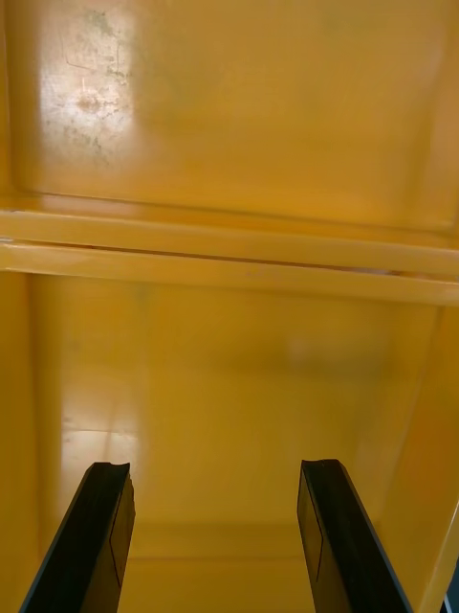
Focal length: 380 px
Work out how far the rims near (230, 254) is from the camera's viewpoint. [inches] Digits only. 7.7
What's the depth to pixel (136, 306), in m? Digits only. 0.265
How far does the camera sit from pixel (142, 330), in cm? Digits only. 27.0
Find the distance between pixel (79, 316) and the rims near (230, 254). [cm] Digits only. 13.0
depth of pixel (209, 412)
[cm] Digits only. 29.4
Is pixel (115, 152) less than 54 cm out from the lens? Yes.
